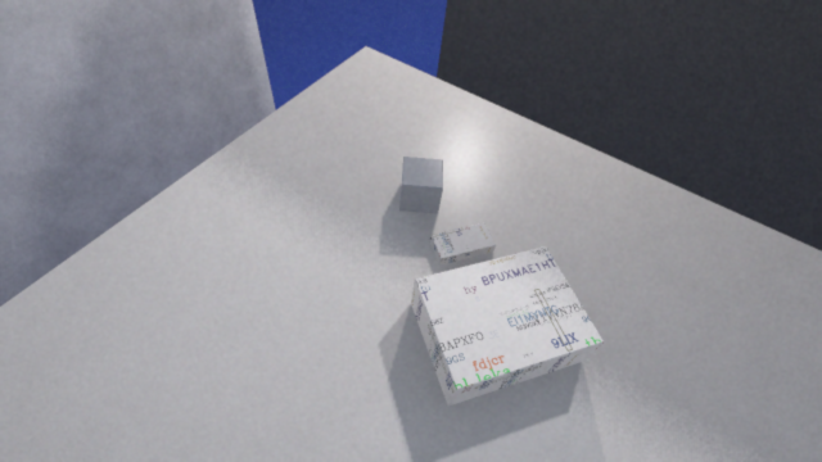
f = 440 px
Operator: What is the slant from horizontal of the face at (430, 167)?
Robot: 0 deg
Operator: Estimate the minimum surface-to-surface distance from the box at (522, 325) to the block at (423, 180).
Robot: 3.9in
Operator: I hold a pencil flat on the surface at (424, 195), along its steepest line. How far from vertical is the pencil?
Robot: 0 deg
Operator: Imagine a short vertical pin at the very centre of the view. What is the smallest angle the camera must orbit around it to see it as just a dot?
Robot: 36 deg
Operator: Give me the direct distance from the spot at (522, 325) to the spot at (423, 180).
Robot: 7.4in
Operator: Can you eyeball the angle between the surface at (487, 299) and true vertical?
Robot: 90 deg
